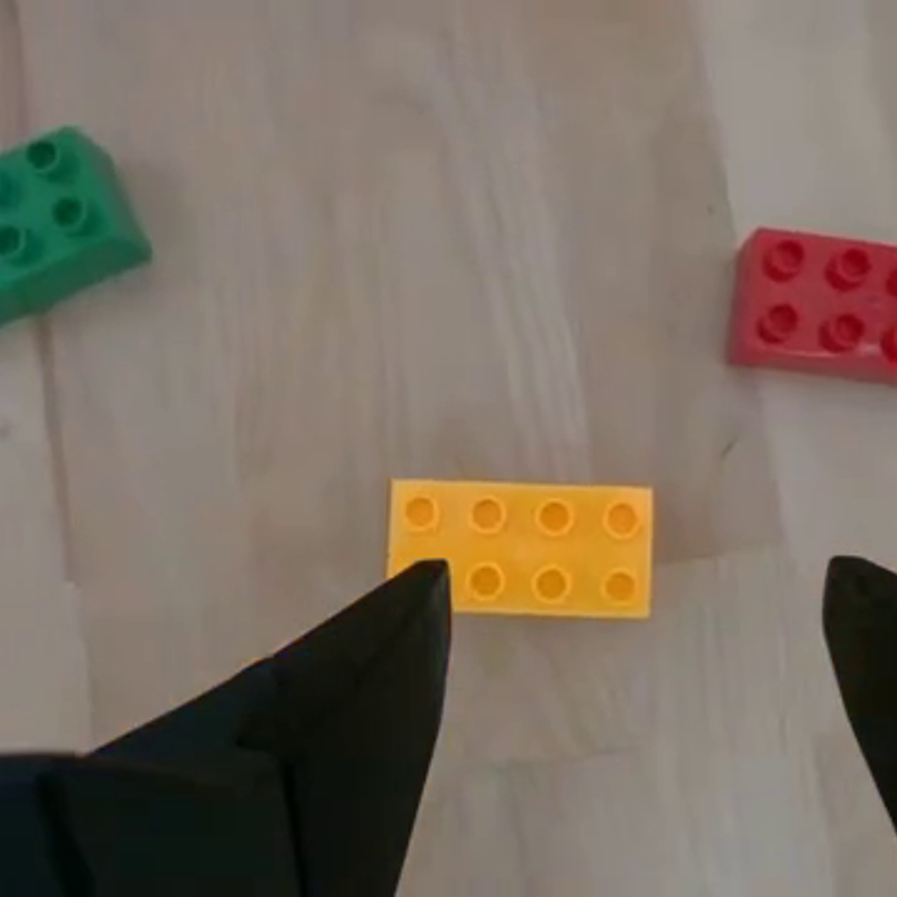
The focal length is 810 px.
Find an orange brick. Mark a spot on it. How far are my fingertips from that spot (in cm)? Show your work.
Where the fingertips would meet: at (631, 591), depth: about 10.9 cm
Orange brick: at (519, 549), depth: about 19.1 cm
Forward = object depth - fingertip depth = 19.1 - 10.9 = 8.2 cm
Right of the fingertips: about -1.8 cm
Down from the fingertips: about 0.4 cm
Distance = sqrt(forward^2 + right^2 + down^2) = sqrt(8.2^2 + (-1.8)^2 + 0.4^2) = 8.4 cm
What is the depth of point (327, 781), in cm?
6.6
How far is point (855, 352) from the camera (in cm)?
19.9
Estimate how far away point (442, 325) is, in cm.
21.5
